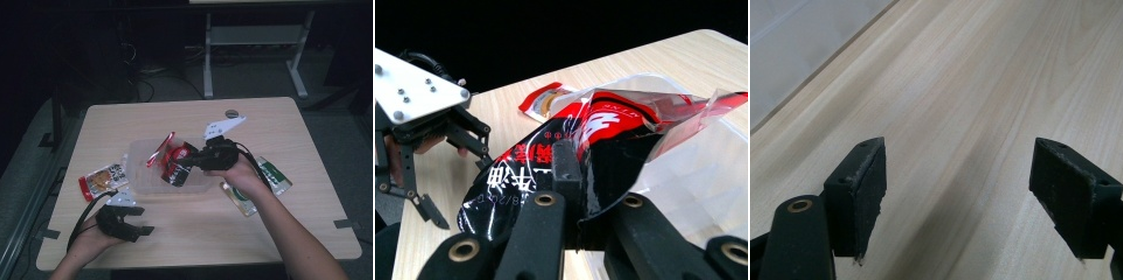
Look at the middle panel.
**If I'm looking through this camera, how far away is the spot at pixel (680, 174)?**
27.2 centimeters.

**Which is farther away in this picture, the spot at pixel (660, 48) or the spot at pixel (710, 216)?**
The spot at pixel (660, 48).

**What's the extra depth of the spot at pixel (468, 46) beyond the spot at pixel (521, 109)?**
39.8 centimeters.

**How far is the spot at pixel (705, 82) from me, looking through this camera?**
41.2 centimeters.

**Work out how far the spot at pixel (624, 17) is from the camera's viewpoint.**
95.6 centimeters.

